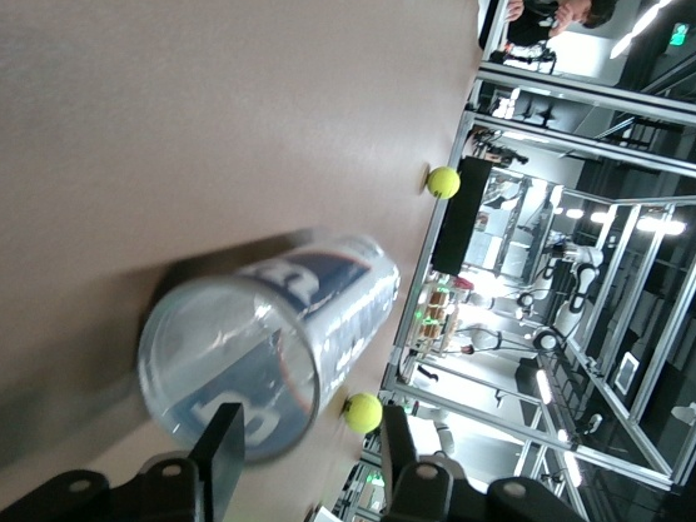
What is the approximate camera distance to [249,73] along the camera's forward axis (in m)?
0.203

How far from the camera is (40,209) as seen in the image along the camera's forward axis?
123mm

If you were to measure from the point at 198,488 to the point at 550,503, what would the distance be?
0.255 ft

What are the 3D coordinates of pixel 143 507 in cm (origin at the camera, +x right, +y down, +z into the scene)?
(-4.2, 5.1, 9.8)

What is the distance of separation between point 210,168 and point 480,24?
1.091 m

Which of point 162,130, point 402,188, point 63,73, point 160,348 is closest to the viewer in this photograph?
point 63,73

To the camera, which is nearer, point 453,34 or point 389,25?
point 389,25

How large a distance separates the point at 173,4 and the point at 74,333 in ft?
0.347

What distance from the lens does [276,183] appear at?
263 millimetres

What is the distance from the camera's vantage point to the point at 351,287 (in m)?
0.236

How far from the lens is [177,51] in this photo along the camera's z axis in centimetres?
15.6

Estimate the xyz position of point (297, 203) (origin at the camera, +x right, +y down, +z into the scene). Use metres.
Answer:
(-0.032, -0.036, 0.305)

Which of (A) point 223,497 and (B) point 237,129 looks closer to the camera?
(A) point 223,497

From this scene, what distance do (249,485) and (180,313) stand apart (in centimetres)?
26.0

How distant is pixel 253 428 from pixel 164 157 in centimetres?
10.9

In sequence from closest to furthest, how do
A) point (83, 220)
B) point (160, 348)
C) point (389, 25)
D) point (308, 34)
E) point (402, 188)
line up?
1. point (83, 220)
2. point (160, 348)
3. point (308, 34)
4. point (389, 25)
5. point (402, 188)

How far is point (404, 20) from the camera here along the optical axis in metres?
0.429

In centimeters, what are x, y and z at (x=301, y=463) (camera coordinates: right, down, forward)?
(-5.7, 24.5, 58.1)

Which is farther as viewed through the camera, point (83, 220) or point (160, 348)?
point (160, 348)

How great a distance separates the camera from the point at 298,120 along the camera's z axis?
269 millimetres

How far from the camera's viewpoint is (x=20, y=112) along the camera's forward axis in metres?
0.111

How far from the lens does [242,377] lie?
0.700ft

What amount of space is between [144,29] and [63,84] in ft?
0.109
